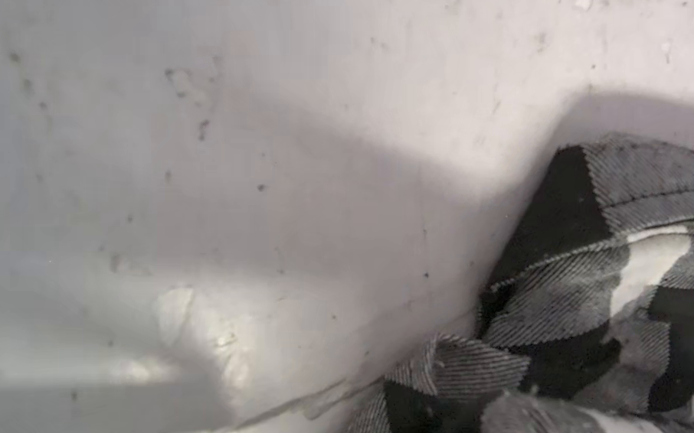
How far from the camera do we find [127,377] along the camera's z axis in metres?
0.098

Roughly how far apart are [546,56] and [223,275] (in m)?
0.082

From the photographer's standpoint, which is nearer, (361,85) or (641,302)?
(361,85)

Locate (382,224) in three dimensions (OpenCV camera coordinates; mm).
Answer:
(8, 2, 110)

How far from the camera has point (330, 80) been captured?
0.096 meters

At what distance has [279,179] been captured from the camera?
9.8cm

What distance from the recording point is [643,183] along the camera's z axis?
0.121 meters

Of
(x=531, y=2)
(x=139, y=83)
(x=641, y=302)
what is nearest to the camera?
(x=139, y=83)

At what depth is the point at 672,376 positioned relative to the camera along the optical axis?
15.2 cm

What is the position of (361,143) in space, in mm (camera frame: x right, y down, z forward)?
(3, -13, 102)

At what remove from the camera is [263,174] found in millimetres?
97

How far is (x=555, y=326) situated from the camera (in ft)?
0.404

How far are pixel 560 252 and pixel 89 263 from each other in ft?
0.312

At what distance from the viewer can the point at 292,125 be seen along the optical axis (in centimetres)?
9.6

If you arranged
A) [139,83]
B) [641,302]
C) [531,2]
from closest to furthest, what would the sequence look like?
[139,83], [531,2], [641,302]

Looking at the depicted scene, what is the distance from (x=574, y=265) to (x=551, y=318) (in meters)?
0.014

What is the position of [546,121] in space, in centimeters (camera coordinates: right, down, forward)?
(4.8, -2.1, 12.0)

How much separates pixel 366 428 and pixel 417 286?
0.110 feet

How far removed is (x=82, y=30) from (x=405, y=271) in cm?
7.1

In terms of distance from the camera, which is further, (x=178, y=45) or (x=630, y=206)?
(x=630, y=206)

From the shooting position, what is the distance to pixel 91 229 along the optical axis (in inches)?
3.48

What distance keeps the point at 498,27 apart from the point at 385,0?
2.7 centimetres
